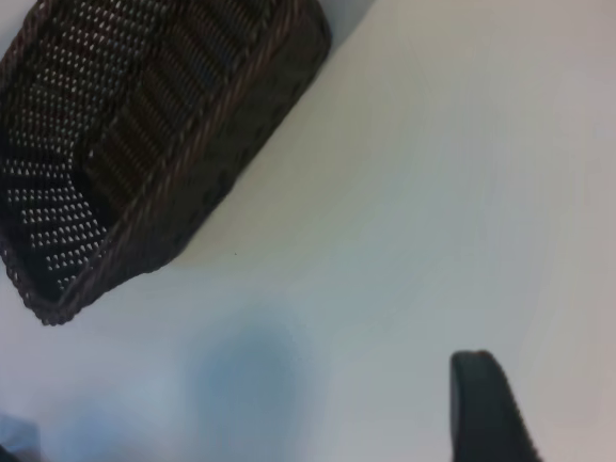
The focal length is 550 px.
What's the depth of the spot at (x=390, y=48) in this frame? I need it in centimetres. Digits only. 37.3
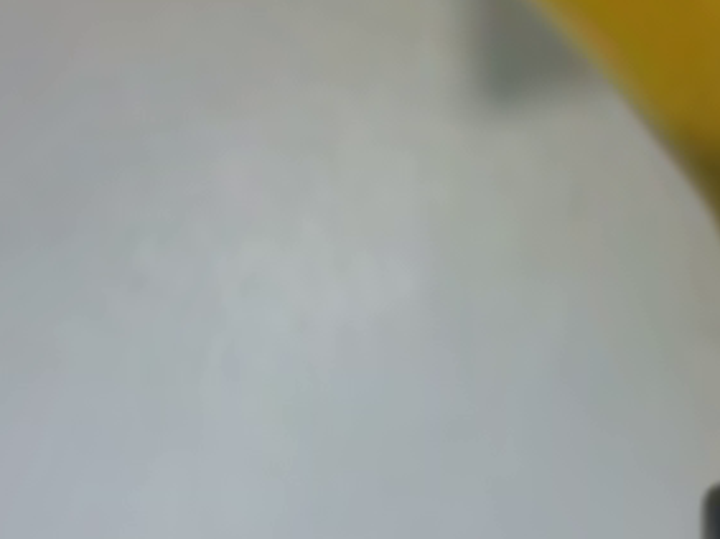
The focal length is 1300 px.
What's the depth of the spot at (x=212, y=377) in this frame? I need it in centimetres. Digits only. 12.8
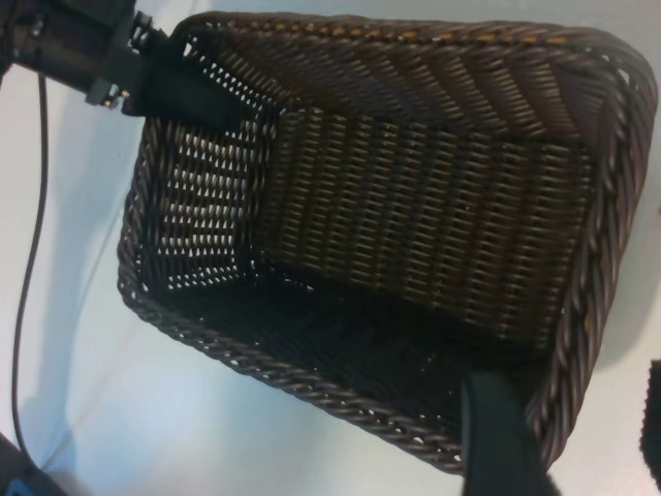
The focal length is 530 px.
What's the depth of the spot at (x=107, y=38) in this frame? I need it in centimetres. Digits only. 31.3
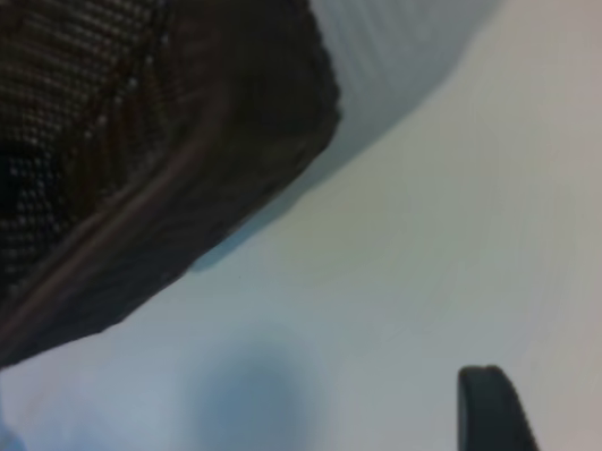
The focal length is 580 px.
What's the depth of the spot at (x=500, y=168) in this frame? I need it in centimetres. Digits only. 33.2
